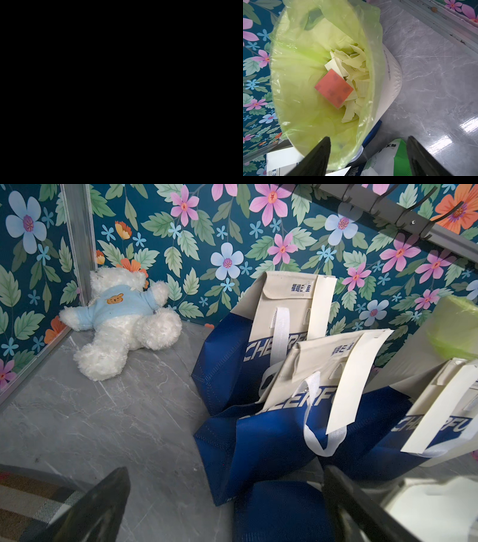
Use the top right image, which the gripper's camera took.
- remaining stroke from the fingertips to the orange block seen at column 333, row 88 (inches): 8
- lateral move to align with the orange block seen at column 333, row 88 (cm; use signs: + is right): -10
